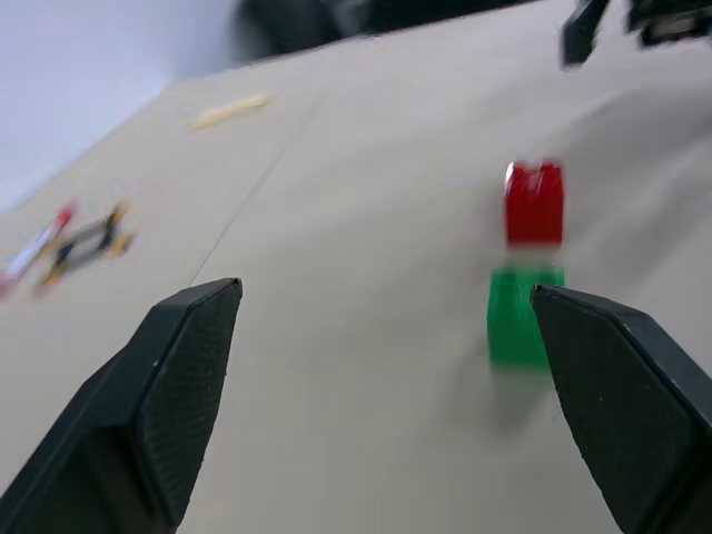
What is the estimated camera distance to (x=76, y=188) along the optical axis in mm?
610

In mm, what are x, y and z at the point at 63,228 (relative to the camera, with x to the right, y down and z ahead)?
(-355, -49, 525)

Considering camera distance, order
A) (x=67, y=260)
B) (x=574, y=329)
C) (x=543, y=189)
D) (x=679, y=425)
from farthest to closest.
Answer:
(x=67, y=260) > (x=543, y=189) > (x=574, y=329) > (x=679, y=425)

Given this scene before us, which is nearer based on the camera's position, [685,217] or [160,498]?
[160,498]

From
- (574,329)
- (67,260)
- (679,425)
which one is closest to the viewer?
(679,425)

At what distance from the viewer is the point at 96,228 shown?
1.603ft

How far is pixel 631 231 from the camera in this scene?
0.820ft

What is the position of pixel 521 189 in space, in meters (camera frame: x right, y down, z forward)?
(0.095, -0.046, 0.252)

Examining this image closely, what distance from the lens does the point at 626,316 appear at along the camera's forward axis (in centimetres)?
7.4

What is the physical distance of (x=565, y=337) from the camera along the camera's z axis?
0.088 meters

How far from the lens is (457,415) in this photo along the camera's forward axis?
0.196 metres

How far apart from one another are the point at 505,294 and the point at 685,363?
5.29 inches

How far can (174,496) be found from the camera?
0.065m

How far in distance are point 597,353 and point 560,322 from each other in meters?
0.015

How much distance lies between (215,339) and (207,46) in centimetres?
94.0

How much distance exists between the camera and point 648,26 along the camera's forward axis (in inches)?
11.46

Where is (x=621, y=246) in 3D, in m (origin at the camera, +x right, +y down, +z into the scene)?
(0.150, -0.013, 0.244)

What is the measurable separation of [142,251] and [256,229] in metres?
0.122

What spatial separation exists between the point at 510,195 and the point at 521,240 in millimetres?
30

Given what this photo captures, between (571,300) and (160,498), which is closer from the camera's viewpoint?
(160,498)

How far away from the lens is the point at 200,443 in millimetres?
75

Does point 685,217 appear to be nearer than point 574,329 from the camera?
No
